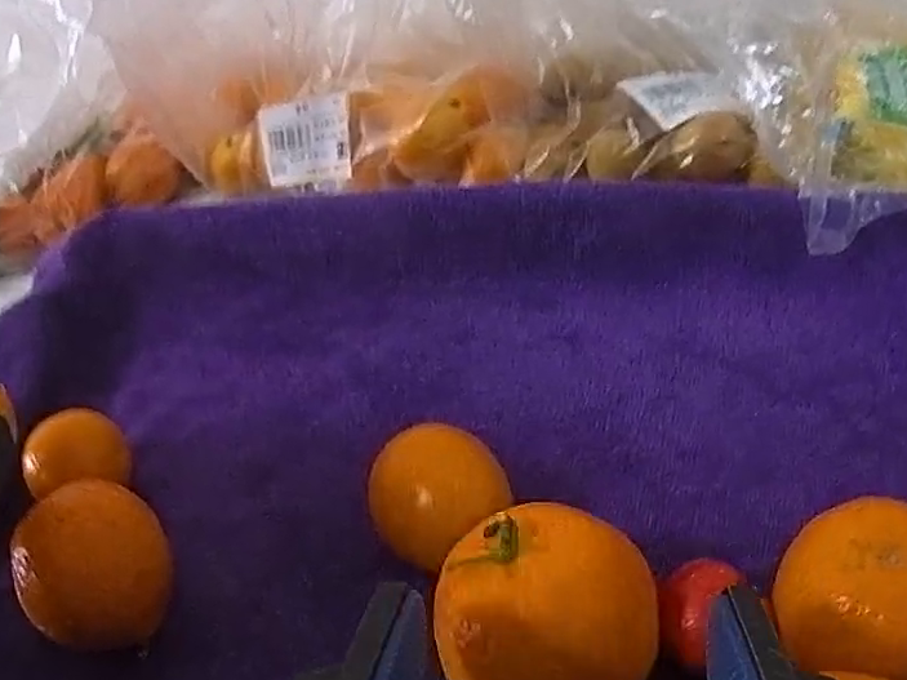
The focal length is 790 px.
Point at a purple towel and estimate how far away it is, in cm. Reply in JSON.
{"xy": [654, 360], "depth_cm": 23.1}
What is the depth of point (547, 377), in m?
0.230
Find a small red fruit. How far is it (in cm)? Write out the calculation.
Location: (676, 622)
Edges: (670, 654), (713, 558)
Size in the image = sqrt((713 - 670)^2 + (654 - 558)^2) = 105 px
Actual size: about 2.1 cm
Depth = focal length * actual size / size in the image = 790 * 2.1 / 105 = 15.8 cm
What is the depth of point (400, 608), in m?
0.100
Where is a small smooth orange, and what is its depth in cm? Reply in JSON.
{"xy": [88, 547], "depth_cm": 15.3}
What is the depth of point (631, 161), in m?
0.281
